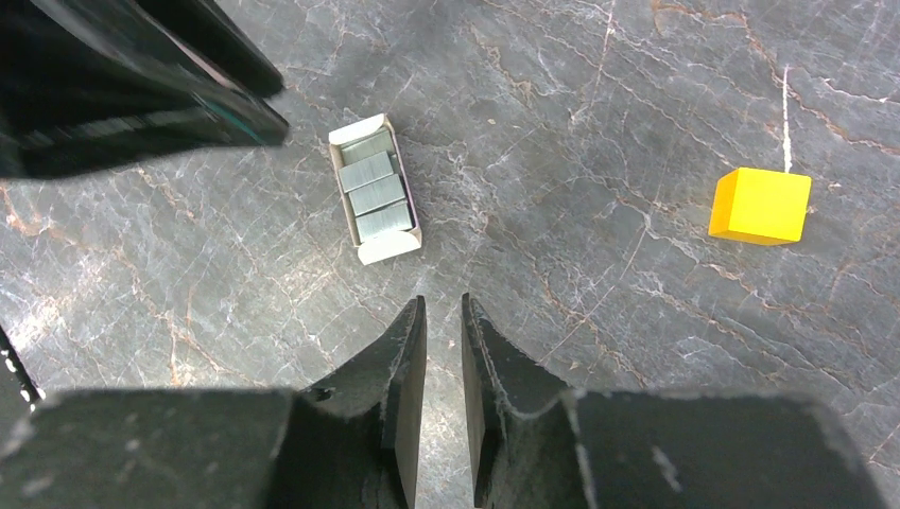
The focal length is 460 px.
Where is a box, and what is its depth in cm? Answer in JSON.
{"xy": [358, 140], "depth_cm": 22.3}
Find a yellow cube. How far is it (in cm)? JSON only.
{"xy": [760, 200], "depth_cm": 17.4}
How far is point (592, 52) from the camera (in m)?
0.214
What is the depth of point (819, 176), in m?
0.193
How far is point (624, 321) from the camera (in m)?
0.205
